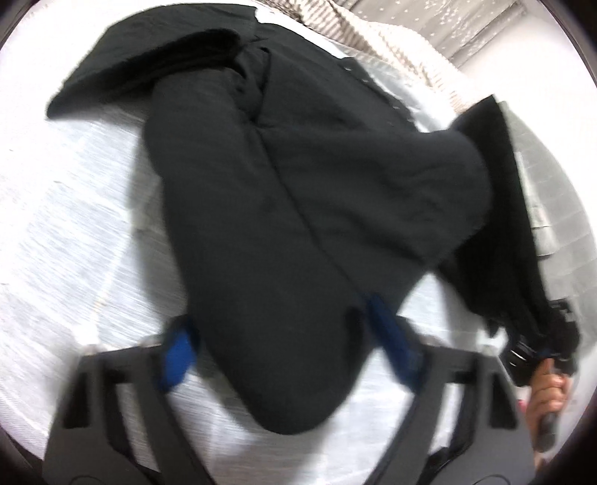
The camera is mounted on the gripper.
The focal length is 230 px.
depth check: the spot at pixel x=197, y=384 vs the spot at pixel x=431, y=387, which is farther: The spot at pixel x=197, y=384.
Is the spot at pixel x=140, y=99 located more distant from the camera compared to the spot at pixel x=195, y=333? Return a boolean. True
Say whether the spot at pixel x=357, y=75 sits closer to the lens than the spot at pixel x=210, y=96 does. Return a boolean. False
